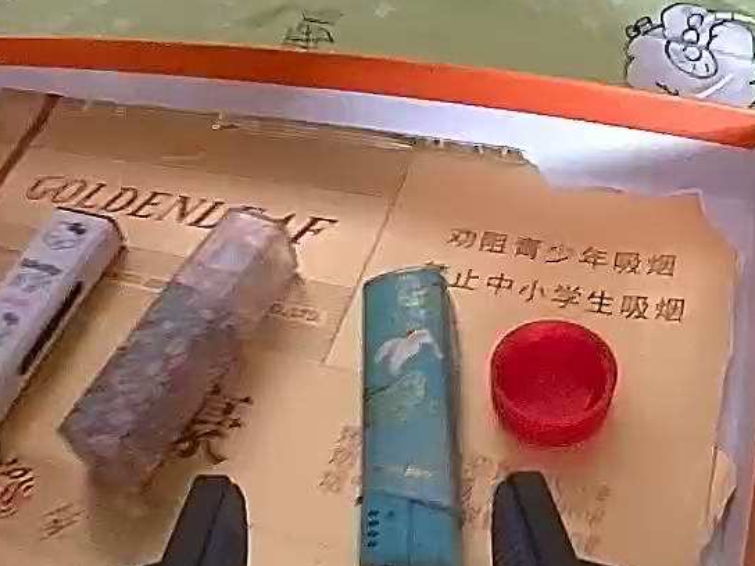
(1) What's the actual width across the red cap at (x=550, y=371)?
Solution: 3.0 cm
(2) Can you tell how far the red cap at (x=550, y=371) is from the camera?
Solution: 20.6 cm
